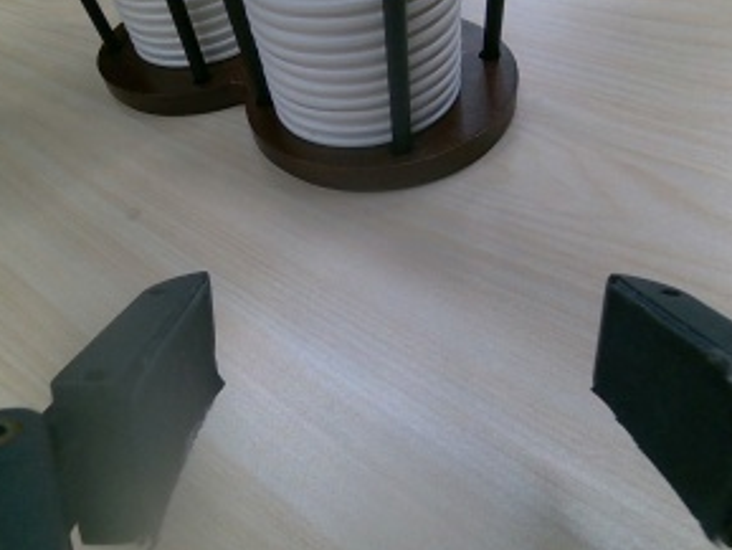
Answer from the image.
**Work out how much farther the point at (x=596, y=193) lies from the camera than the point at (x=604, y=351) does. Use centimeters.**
8.5

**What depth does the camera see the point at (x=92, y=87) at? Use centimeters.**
26.4

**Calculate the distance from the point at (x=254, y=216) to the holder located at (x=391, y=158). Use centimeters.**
5.2

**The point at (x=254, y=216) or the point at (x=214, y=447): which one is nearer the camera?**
point at (x=214, y=447)

